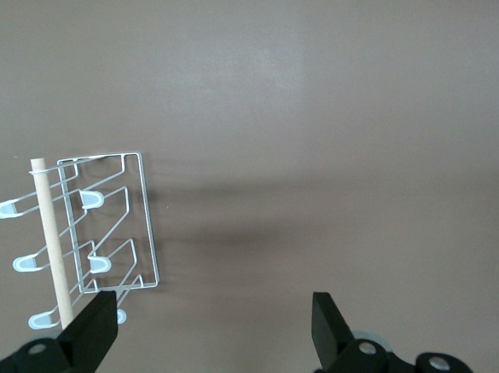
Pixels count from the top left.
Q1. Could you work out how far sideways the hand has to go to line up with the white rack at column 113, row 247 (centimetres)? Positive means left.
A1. 19.7

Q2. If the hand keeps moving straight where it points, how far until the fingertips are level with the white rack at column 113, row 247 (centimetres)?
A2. 37.9

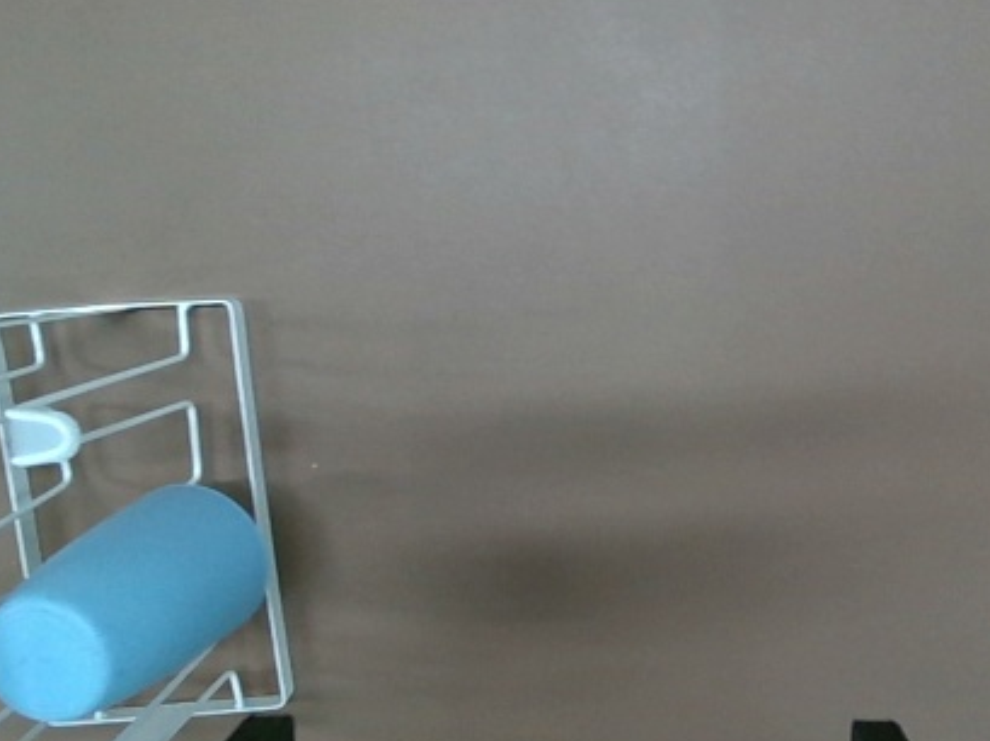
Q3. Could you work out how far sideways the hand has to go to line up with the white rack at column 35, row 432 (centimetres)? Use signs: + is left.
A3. 21.4

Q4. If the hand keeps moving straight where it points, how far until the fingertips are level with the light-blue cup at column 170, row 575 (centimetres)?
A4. 22.8

